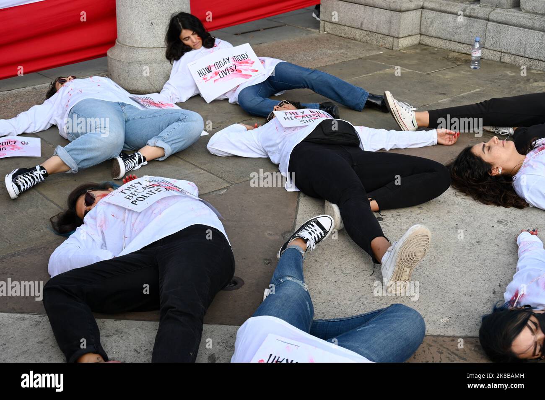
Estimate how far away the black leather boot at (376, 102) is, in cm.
542.6
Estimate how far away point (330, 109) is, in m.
4.836
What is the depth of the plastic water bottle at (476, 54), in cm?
655.1
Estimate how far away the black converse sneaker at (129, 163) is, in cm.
433.2
